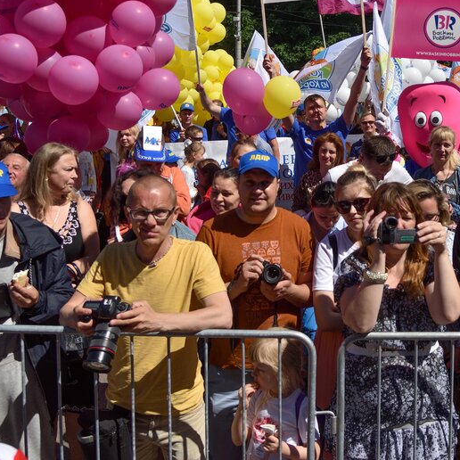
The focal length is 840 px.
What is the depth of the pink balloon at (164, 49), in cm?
786.3
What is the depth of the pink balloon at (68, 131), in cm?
676.2
